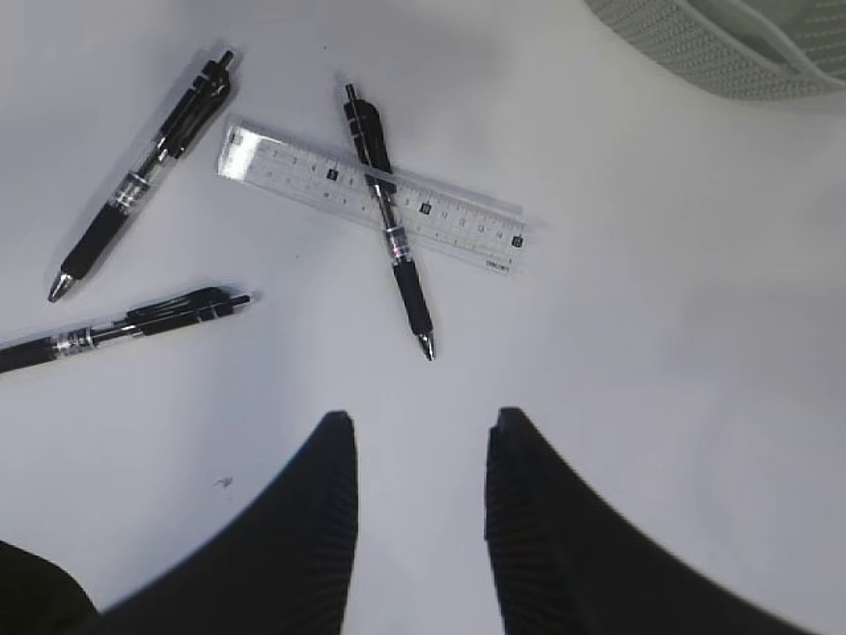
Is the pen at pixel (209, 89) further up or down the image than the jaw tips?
up
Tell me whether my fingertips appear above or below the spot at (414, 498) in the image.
above
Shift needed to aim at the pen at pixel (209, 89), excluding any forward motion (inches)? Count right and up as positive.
[-4, 1]
